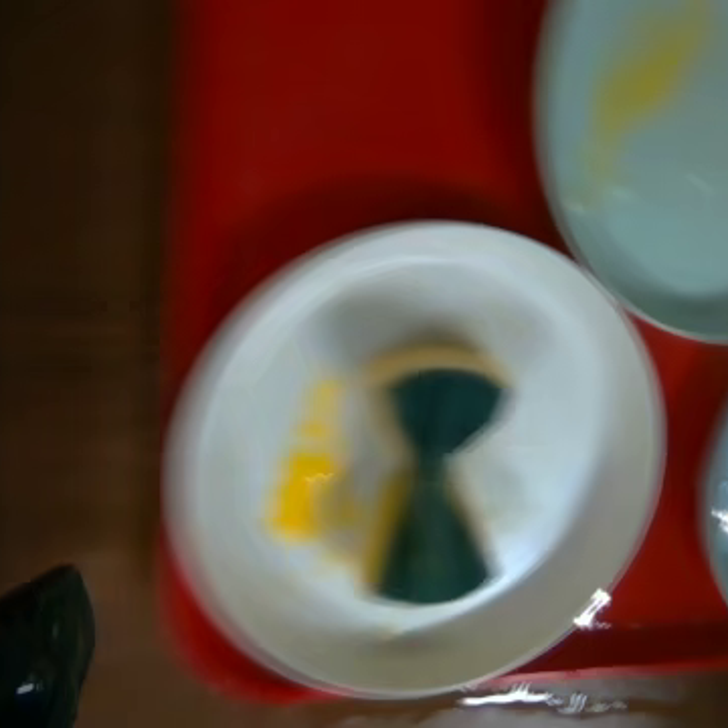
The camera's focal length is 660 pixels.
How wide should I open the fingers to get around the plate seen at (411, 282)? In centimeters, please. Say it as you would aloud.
Nineteen centimetres
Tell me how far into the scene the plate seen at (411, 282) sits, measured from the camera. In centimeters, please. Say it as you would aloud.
Twenty-five centimetres
